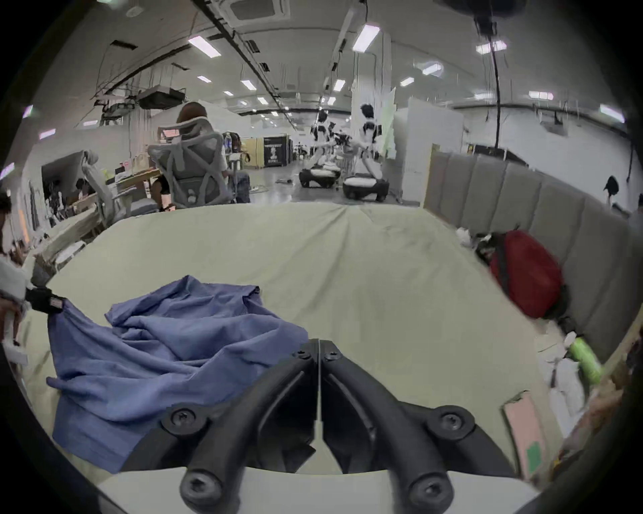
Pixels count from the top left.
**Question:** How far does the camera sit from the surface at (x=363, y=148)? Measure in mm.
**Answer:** ~2382 mm

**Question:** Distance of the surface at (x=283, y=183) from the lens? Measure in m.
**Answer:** ~3.939 m

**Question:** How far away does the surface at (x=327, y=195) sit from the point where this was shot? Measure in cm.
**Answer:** ~300.4 cm

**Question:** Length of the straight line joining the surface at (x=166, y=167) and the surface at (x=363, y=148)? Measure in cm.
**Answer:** ~240.4 cm

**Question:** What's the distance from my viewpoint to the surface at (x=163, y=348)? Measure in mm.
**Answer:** ~189 mm

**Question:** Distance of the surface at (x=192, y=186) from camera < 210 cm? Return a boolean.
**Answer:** true

